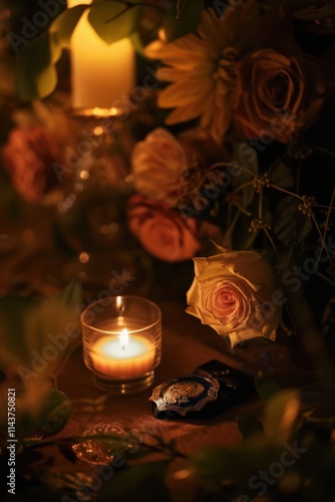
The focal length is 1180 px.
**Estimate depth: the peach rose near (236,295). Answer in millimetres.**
835 millimetres

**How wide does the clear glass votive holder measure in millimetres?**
57 millimetres

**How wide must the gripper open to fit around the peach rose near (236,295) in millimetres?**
76 millimetres

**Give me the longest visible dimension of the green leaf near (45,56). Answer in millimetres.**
88 millimetres

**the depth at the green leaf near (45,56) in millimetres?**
947 millimetres

